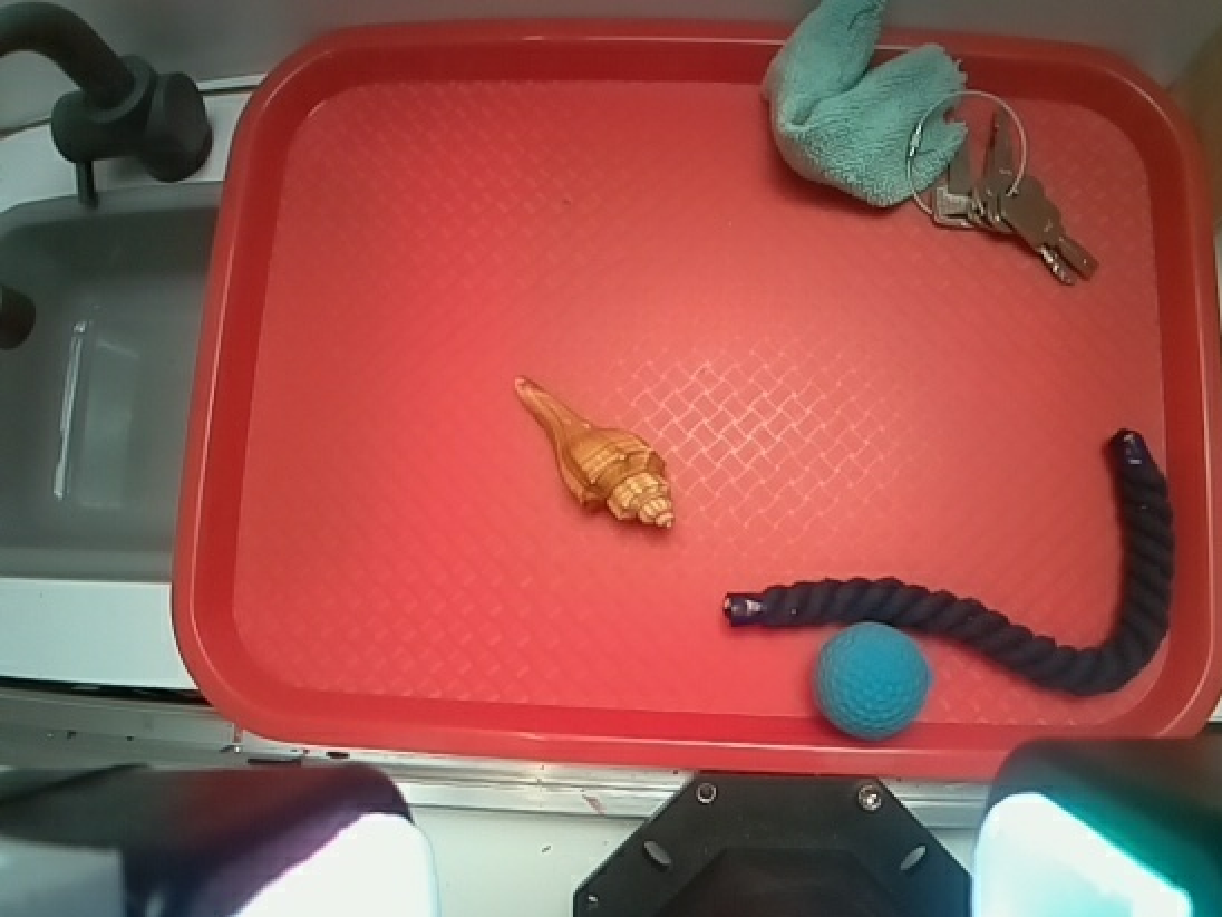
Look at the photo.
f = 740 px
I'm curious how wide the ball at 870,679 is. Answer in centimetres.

I'd say 4.2 centimetres.

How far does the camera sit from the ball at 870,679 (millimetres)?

The ball at 870,679 sits about 256 millimetres away.

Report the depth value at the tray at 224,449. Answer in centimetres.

It's about 29.9 centimetres away.

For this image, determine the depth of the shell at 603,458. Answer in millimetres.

I'd estimate 270 millimetres.

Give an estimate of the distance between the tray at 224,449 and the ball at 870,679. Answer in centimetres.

Straight line: 27.4 centimetres.

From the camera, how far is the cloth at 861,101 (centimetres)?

Roughly 28.2 centimetres from the viewpoint.

